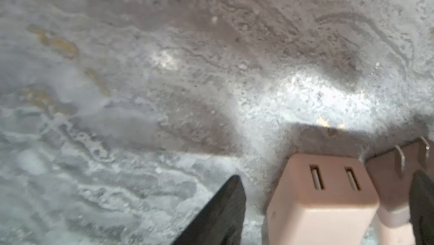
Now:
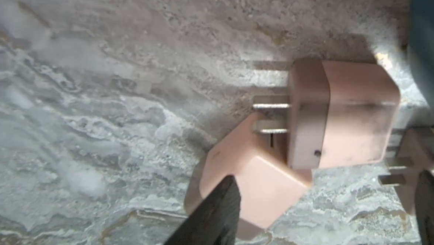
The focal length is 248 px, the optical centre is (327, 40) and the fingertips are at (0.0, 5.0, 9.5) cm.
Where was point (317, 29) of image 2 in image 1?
[368, 126]
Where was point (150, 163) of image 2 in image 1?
[157, 235]
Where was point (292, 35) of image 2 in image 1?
[346, 129]
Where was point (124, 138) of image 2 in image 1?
[140, 210]
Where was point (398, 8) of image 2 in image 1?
out of view
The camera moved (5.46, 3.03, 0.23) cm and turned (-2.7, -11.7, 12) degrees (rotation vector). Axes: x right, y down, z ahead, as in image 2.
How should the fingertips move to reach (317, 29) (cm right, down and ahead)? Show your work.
In image 1: (368, 126)
Lens distortion: small
Without the rotation = (368, 126) rotated by (2.7, 11.7, -12) degrees = (438, 102)
Parallax in x = 438 - 317 = 121 px
Pixels from centre = 438 - 327 = 111 px
Depth = (focal length * move right - pixels from centre * move ahead) / parallax = (248 * 5.46 - 111 * 0.23) / 121 = (1354.08 - 25.53) / 121 = 1328.55 / 121 = 11.0 cm
Right of the camera = (x - centre x) * depth / focal length = (317 - 327) * 11.0 / 248 = -0.4 cm
Down from the camera = (y - centre y) * depth / focal length = (29 - 40) * 11.0 / 248 = -0.5 cm
From the fingertips = (right, down, depth) - fingertips = (-0.4, -0.5, 11.0) - (0.0, 5.0, 9.5) = (-0.4, -5.5, 1.5) cm
Would the fingertips close on that exact spot? no
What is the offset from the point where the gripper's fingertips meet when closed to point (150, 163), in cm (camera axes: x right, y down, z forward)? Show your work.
In image 1: (157, 235)
Lens distortion: small
Without the rotation = (157, 235) rotated by (2.7, 11.7, -12) degrees = (263, 223)
Parallax in x = 263 - 150 = 113 px
Pixels from centre = 263 - 327 = -64 px
Depth = (focal length * move right - pixels from centre * move ahead) / parallax = (248 * 5.46 - (-64) * 0.23) / 113 = (1354.08 - (-14.72)) / 113 = 1368.8 / 113 = 12.1 cm
Right of the camera: about -8.7 cm
Down from the camera: about 5.6 cm
From the fingertips = (right, down, depth) - fingertips = (-8.7, 5.6, 12.1) - (0.0, 5.0, 9.5) = (-8.7, 0.6, 2.6) cm
Would the fingertips close on that exact spot? no
